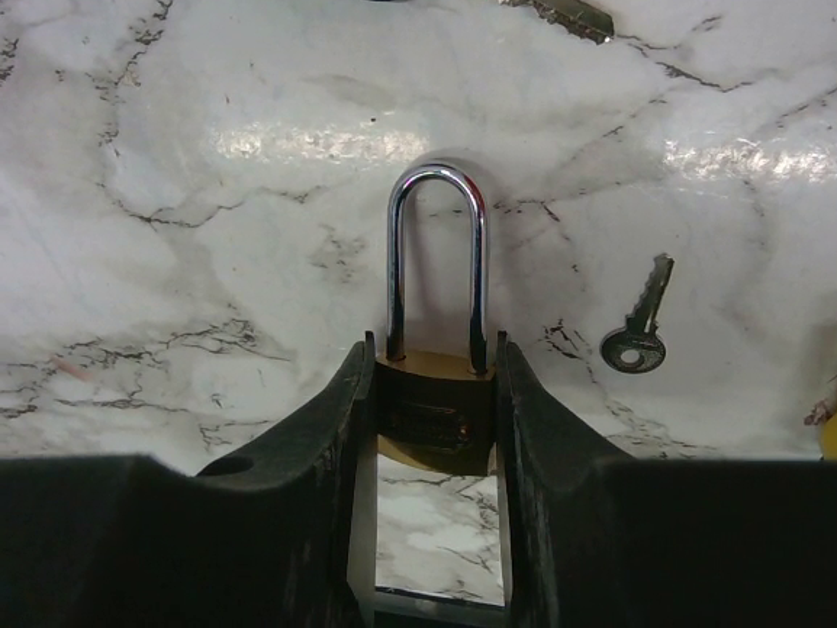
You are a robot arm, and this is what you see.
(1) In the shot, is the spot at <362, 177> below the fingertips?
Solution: no
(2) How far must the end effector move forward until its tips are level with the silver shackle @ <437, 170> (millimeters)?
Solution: 18mm
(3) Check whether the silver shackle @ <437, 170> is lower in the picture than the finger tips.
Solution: no
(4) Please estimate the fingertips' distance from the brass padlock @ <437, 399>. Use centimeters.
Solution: 2.0cm
